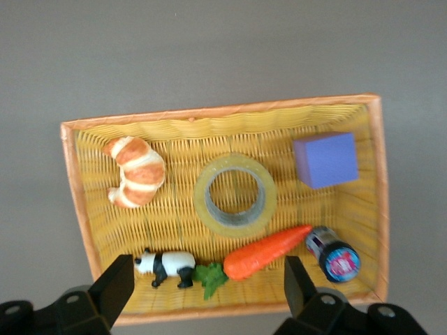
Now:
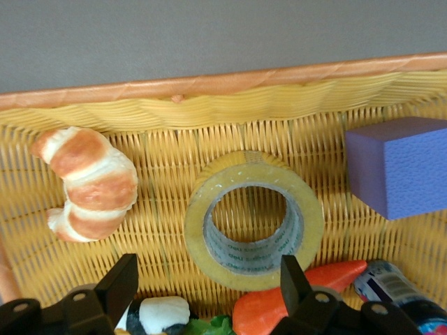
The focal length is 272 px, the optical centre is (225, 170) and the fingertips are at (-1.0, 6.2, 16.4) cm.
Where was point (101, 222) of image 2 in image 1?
[144, 192]
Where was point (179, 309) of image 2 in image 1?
[187, 257]
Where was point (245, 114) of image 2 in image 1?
[230, 129]
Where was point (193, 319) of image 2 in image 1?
[197, 266]
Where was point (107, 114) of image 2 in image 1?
[151, 128]
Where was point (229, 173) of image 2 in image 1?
[220, 161]
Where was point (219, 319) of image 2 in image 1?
[214, 265]
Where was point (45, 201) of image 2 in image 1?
[106, 182]
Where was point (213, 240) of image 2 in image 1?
[211, 207]
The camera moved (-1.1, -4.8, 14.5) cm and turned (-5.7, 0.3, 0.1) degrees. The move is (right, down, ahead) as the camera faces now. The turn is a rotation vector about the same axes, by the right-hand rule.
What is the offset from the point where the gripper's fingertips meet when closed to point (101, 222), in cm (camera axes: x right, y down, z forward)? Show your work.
Same point in image 1: (144, 192)
Lens distortion: small
Without the rotation = (144, 192) rotated by (5.7, -0.3, -0.1) degrees = (143, 165)
Parallax in y = 165 - 222 = -57 px
Pixels from centre = 165 - 170 = -5 px
Depth = (focal length * move down - pixels from centre * move ahead) / parallax = (272 * (-4.8) - (-5) * 14.5) / (-57) = (-1305.6 - (-72.5)) / (-57) = -1233.1 / (-57) = 21.6 cm
Right of the camera = (x - centre x) * depth / focal length = (101 - 225) * 21.6 / 272 = -9.8 cm
Down from the camera = (y - centre y) * depth / focal length = (222 - 170) * 21.6 / 272 = 4.1 cm
Offset = (right, down, depth) - fingertips = (-9.8, 4.1, 21.6) - (-1.0, 6.2, 16.4) = (-8.8, -2.1, 5.2) cm
Would closing now pinch that exact spot? no
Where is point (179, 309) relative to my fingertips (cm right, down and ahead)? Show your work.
Same point in image 1: (187, 257)
Lens distortion: small
Without the rotation = (187, 257) rotated by (5.7, -0.3, -0.1) degrees = (187, 228)
Parallax in y = 228 - 309 = -81 px
Pixels from centre = 228 - 170 = 58 px
Depth = (focal length * move down - pixels from centre * move ahead) / parallax = (272 * (-4.8) - 58 * 14.5) / (-81) = (-1305.6 - 841) / (-81) = -2146.6 / (-81) = 26.5 cm
Right of the camera ≈ -4.6 cm
Down from the camera ≈ 13.7 cm
Offset = (right, down, depth) - fingertips = (-4.6, 13.7, 26.5) - (-1.0, 6.2, 16.4) = (-3.6, 7.5, 10.1) cm
Would closing now pinch that exact spot? no
